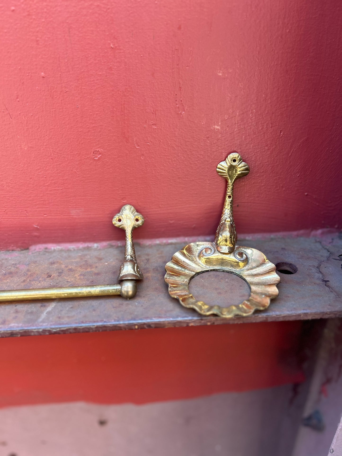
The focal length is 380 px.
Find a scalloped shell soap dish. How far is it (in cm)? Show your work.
Location: (224, 258)
Edge pixels: (219, 316), (232, 153)
Size in pixels = sqrt((232 - 219)^2 + (316 - 153)^2) = 164 px
Actual size: about 16.5 cm
Distance from the camera = focal length * actual size / size in pixels = 380 * 16.5 / 164 = 38.2 cm
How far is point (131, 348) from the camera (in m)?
0.492
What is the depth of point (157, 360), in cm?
51.0
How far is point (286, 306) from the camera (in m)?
0.351
